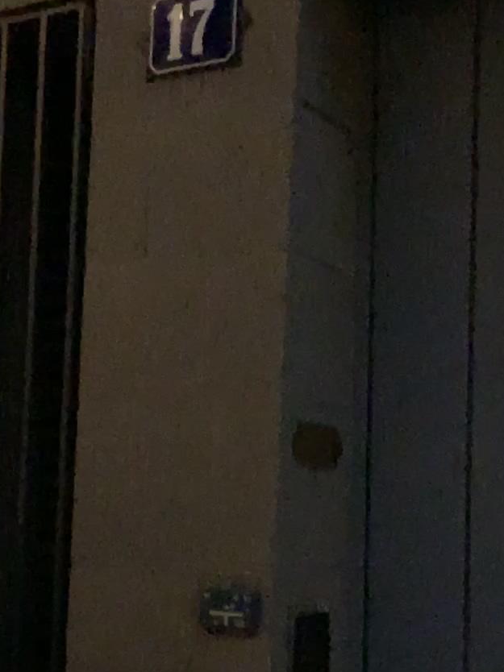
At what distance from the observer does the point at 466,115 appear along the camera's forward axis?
96.1 inches

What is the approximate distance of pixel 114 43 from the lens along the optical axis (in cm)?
258

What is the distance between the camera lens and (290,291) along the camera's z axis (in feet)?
7.67

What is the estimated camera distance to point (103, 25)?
2600 millimetres

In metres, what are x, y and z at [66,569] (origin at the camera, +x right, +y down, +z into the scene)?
(-0.35, 0.44, 2.43)

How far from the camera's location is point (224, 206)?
2.39 meters

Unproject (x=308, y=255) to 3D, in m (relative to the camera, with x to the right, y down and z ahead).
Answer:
(0.10, -0.15, 2.38)

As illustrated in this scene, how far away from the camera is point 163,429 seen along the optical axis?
237 centimetres

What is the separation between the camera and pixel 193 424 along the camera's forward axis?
233cm

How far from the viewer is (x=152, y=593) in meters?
2.32

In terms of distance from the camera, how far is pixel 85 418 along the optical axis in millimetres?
2460

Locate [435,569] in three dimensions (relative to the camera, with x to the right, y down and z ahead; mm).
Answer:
(340, 430, 2344)
